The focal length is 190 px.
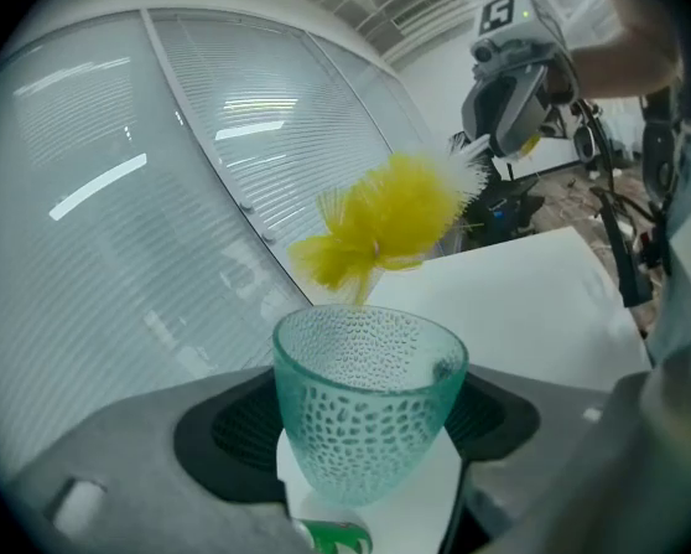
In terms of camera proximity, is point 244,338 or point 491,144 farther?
point 244,338

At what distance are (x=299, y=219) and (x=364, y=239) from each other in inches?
20.27

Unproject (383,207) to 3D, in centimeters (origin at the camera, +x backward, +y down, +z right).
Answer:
(-9.0, -3.6, 1.9)

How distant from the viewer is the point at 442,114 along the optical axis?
214.6cm

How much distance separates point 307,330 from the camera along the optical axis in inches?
3.36

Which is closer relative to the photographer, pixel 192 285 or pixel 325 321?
pixel 325 321

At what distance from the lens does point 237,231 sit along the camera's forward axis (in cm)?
43.1

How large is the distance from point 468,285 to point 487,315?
0.354ft

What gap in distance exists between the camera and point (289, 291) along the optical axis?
505 millimetres

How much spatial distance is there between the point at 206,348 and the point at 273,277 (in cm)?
23.3

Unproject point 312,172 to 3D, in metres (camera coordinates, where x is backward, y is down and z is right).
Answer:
(-0.622, -0.374, -0.124)

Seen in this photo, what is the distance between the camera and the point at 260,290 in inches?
17.86

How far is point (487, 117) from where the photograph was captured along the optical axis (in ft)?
0.319

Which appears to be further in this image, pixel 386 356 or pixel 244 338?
pixel 244 338

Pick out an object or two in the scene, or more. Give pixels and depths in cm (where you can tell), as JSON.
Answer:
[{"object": "cup", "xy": [367, 397]}, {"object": "brush", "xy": [388, 217], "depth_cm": 9.0}]

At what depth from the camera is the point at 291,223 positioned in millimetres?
542

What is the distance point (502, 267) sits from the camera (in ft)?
1.163

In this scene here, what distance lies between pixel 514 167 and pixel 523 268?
336.2cm
